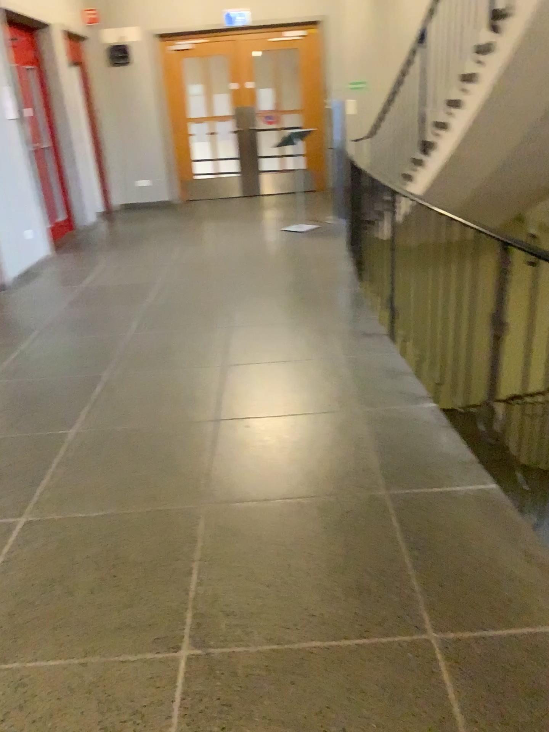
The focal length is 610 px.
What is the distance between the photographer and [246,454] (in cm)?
261

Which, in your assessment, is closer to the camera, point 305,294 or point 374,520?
point 374,520

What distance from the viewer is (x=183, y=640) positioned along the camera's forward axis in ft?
5.64

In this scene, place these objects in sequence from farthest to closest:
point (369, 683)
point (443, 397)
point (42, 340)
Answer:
point (42, 340) → point (443, 397) → point (369, 683)

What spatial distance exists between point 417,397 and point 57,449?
5.64 feet

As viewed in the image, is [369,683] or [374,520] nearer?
[369,683]

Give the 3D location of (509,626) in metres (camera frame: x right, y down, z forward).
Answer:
(0.65, 0.74, 1.67)

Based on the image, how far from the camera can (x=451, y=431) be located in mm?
2650

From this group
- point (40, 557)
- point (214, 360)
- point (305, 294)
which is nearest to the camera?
point (40, 557)

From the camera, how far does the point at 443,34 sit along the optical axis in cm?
416

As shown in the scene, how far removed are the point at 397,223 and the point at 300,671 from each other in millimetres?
2274

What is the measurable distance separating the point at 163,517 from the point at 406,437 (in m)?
1.08

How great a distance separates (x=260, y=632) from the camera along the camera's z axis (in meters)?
1.73

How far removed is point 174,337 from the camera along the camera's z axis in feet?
13.1

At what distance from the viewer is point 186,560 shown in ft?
6.64

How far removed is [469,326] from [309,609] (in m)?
1.18

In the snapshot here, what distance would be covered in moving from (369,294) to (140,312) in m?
1.69

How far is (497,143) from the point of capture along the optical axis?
14.6 ft

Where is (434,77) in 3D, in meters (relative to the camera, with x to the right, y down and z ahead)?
(1.20, -2.08, 4.50)

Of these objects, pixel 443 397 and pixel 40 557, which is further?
pixel 443 397

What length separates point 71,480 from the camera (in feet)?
8.29

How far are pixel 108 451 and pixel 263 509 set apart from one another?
33.7 inches

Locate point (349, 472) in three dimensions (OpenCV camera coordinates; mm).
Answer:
(303, 456, 2428)
